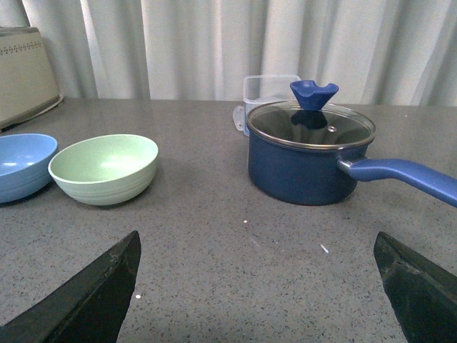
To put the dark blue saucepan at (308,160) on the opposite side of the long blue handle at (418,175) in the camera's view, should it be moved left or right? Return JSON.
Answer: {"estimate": "right"}
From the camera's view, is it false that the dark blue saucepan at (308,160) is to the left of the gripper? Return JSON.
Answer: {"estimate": "yes"}
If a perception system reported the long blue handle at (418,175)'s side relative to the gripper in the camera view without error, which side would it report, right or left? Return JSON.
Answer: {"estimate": "right"}
